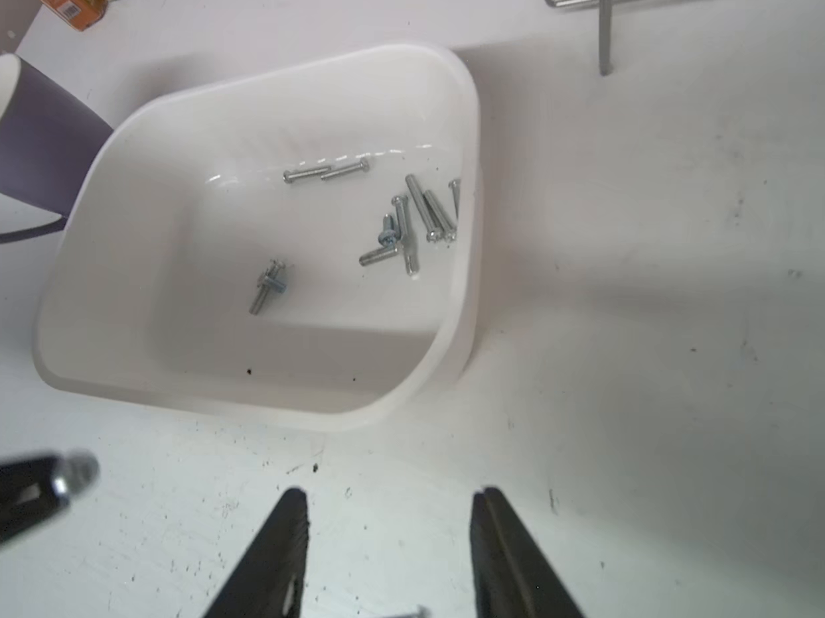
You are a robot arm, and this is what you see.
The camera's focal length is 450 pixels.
Prompt: How much approach distance remains between the fingertips and the purple mug at column 15, row 137?
Response: Roughly 0.214 meters.

Prompt: In the hand cam, gripper up or down to aim squarely at the purple mug at column 15, row 137?
Response: Up in the wrist-cam view.

Prompt: How far must I translate sideways so my jaws align with the purple mug at column 15, row 137?
Response: Best guess: 0.233 meters left.

Prompt: Forward distance along the gripper's pointing direction, fingertips to the screw at column 79, row 474?
Response: 0.009 meters forward.

Prompt: Looking at the image, how far left or right of the fingertips is the screw at column 79, row 474?
Response: Approximately 0.073 meters left.

